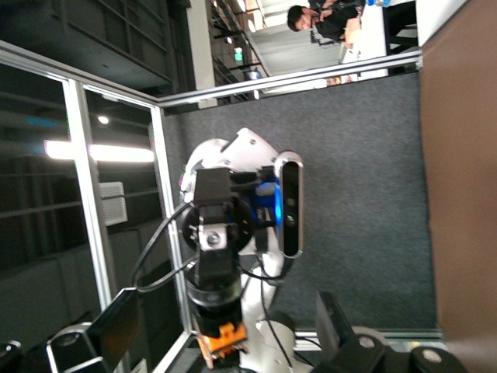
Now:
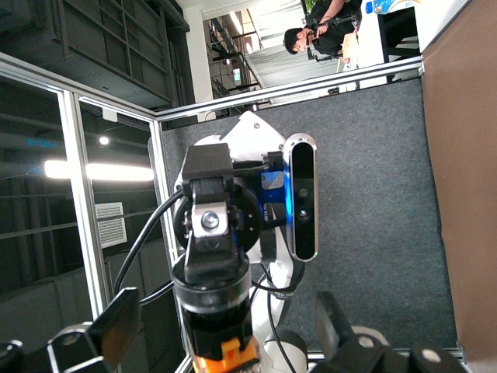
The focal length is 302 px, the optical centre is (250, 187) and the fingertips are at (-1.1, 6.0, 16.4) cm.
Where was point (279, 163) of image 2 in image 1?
[270, 176]
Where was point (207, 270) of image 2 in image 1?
[211, 277]
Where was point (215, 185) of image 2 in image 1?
[217, 209]
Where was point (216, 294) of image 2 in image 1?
[217, 294]
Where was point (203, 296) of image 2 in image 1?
[208, 295]
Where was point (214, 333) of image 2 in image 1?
[215, 320]
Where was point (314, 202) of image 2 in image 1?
[298, 211]
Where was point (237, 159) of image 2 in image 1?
[236, 170]
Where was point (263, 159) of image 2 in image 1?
[258, 172]
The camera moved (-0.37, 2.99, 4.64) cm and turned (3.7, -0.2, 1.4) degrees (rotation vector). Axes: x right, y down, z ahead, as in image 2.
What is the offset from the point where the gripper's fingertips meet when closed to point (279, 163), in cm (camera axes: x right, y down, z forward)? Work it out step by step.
Match in image 1: (270, 176)
Lens distortion: small
Corrected for the turn = (270, 176) rotated by (-3.7, 0.2, -1.4) degrees = (271, 195)
Disparity in y = 195 - 163 = 32 px
Pixels from centre = 195 - 187 = 8 px
Depth = (focal length * move down - pixels from centre * move ahead) / disparity = (302 * 2.99 - 8 * 4.64) / 32 = (902.98 - 37.12) / 32 = 865.86 / 32 = 27.1 cm
Right of the camera = (x - centre x) * depth / focal length = (279 - 250) * 27.1 / 302 = 2.6 cm
Down from the camera = (y - centre y) * depth / focal length = (163 - 187) * 27.1 / 302 = -2.2 cm
Offset = (right, down, depth) - fingertips = (2.6, -2.2, 27.1) - (-1.1, 6.0, 16.4) = (3.7, -8.2, 10.7) cm
Between the fingers? no
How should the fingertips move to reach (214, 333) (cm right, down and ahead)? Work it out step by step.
Match in image 1: (215, 320)
Lens distortion: small, but there's too little parallax to triangulate reliably
Estimated depth ≈ 18.5 cm
Right of the camera = (x - centre x) * depth / focal length = (214 - 250) * 18.5 / 302 = -2.2 cm
Down from the camera = (y - centre y) * depth / focal length = (333 - 187) * 18.5 / 302 = 8.9 cm
Offset = (right, down, depth) - fingertips = (-2.2, 8.9, 18.5) - (-1.1, 6.0, 16.4) = (-1.1, 2.9, 2.1) cm
Between the fingers? no
